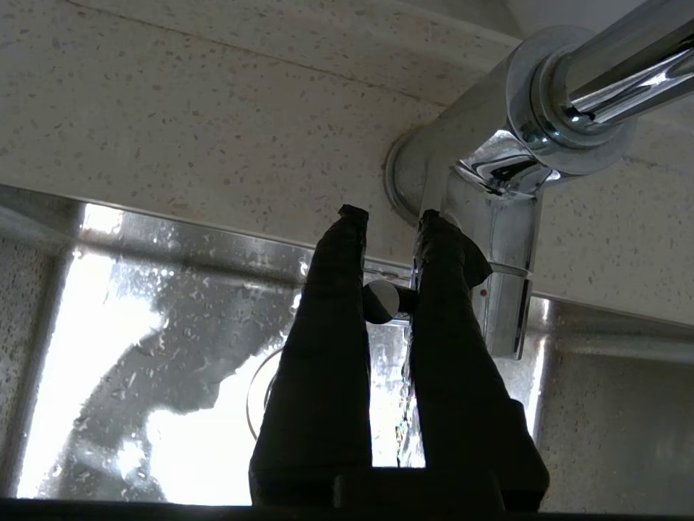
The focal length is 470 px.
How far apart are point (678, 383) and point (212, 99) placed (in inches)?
13.94

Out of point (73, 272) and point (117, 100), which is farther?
point (73, 272)

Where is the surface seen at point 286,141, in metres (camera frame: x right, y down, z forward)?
(-0.031, -0.061, 0.240)

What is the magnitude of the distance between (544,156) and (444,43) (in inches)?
4.46

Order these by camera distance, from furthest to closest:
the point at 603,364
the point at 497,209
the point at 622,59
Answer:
the point at 603,364 → the point at 497,209 → the point at 622,59

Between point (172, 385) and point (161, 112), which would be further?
point (172, 385)

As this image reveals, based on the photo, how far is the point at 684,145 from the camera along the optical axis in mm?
259

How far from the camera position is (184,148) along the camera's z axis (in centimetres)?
23.3

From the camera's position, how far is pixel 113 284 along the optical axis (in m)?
0.411

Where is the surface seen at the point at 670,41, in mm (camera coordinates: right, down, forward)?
(73, -50, 109)

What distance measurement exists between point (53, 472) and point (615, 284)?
461 mm

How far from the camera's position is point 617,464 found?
1.196ft

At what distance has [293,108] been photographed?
0.791ft

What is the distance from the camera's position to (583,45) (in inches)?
5.24

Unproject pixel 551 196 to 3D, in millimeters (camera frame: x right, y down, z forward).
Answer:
(114, -36, 266)

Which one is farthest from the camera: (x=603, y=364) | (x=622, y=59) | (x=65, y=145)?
(x=603, y=364)

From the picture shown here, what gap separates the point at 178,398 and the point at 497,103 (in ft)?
1.239

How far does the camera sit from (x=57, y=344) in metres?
0.400

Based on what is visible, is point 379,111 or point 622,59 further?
point 379,111

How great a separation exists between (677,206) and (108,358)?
1.449 ft

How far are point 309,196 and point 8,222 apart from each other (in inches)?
8.49

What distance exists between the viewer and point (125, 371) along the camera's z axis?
411 millimetres

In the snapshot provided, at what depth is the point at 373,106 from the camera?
0.810 feet
